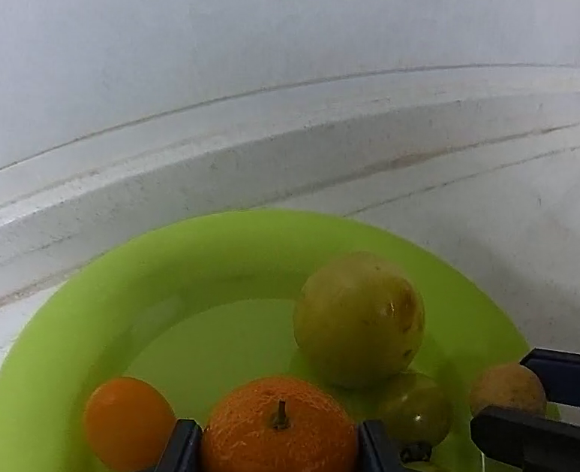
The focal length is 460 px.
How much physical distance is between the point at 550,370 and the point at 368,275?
0.071 m

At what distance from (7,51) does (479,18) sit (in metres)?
0.281

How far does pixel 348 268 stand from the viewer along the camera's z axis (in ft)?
0.516

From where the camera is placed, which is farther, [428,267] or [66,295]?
[428,267]

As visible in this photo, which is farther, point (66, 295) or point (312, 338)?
point (66, 295)

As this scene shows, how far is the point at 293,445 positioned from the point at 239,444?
1.2 centimetres

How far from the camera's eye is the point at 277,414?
9.6 centimetres

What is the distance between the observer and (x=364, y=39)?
0.245 meters

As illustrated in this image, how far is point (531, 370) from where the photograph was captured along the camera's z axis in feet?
0.441

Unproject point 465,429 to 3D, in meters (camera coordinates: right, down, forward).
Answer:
(0.068, 0.071, 0.155)

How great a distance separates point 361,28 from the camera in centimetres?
23.9

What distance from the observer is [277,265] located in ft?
0.684

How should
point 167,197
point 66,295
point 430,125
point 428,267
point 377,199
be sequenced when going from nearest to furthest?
1. point 66,295
2. point 428,267
3. point 167,197
4. point 377,199
5. point 430,125

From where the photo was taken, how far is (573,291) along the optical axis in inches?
8.96

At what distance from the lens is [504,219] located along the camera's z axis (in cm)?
27.0

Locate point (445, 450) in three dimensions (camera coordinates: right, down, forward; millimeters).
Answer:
(59, 77, 150)

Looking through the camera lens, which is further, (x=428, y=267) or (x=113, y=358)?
(x=428, y=267)

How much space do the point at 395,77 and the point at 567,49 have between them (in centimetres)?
22.2

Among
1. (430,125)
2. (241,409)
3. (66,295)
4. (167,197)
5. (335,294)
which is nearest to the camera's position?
(241,409)

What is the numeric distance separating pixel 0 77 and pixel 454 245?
240mm

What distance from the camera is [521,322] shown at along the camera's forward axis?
20.8 centimetres

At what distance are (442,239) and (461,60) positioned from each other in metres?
0.139

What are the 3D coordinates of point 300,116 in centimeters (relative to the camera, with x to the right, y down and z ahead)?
(0.6, -6.6, 24.7)
